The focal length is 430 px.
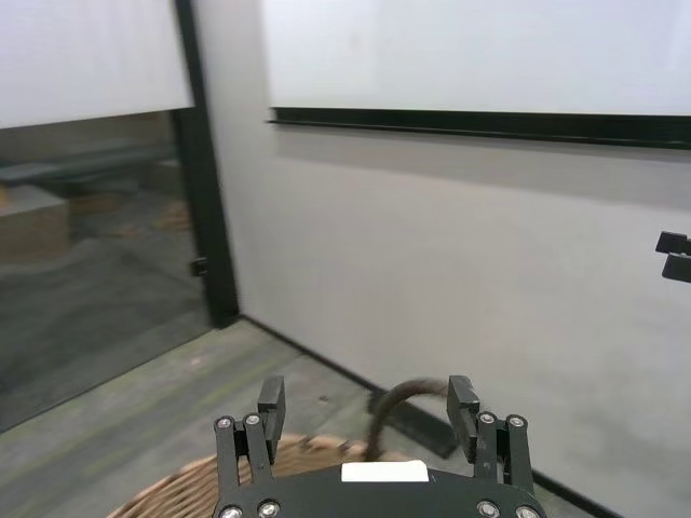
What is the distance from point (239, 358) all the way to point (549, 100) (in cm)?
154.6

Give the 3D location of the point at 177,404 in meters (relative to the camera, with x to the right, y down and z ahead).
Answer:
(-0.632, 0.546, 1.634)

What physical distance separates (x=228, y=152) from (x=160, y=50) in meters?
0.434

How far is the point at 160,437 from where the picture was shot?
1482 mm

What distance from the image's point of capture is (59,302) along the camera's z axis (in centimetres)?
158.2

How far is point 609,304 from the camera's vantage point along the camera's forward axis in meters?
0.960

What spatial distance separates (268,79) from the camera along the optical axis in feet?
4.748

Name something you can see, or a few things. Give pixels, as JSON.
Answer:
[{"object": "handle", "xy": [406, 392]}]

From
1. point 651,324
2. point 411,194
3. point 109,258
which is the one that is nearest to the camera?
point 651,324

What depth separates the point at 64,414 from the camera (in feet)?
5.261

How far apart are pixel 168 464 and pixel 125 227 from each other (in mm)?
892

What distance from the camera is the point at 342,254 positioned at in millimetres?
1498

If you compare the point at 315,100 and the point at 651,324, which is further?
the point at 315,100

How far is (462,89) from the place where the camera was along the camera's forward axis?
39.46 inches

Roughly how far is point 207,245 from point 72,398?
816 mm

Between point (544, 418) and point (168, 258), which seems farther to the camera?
point (168, 258)

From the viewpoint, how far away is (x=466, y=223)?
3.688ft

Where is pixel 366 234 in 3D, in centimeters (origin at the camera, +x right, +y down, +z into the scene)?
(8.5, -9.4, 138.7)
